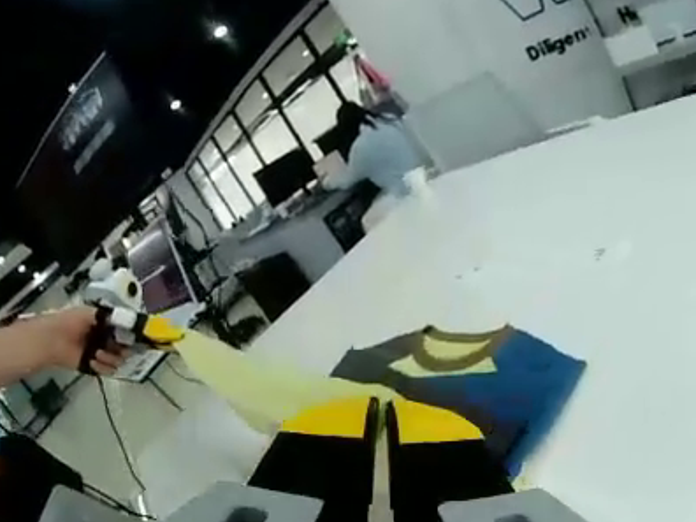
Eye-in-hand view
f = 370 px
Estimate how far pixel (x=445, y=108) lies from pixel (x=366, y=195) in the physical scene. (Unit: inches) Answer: 51.7 in
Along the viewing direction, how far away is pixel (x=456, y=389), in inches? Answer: 14.6 in
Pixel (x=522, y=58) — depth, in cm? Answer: 207.0 cm
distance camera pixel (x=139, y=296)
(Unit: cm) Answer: 47.3 cm
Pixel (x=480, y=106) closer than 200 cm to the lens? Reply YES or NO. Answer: YES
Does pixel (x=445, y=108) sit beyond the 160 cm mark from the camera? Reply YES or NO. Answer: NO
